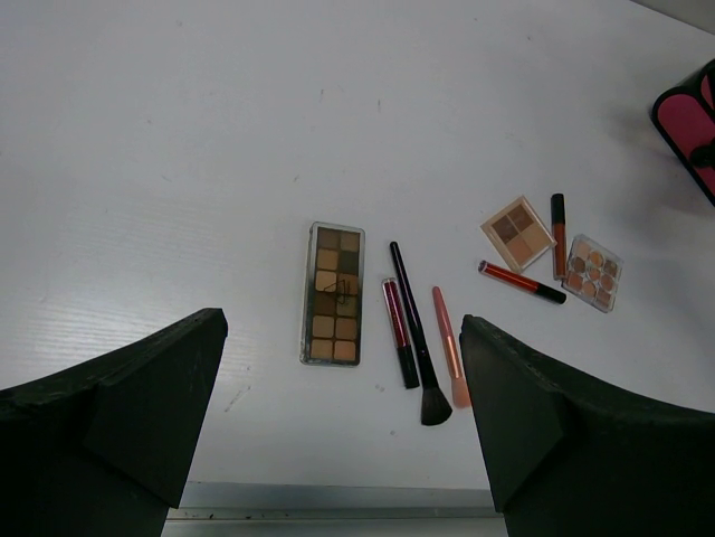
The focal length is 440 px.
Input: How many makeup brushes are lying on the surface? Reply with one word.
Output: Two
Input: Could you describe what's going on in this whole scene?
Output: Various makeup items, including eyeshadow palettes, lip gloss tubes and brushes, are spread over a white surface. Two dark gripper fingers reach in from the lower left and lower right. Part of a pink item with black trim shows at the right edge.
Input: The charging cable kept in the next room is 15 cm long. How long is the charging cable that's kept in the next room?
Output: 15 cm
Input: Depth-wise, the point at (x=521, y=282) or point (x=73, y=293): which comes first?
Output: Pretty sure it's point (x=73, y=293).
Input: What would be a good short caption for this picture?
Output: Makeup laid out before a gripper
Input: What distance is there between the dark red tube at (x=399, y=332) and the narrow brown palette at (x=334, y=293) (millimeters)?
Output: Straight line: 71 mm.
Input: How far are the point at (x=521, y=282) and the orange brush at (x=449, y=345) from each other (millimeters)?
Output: 111 mm
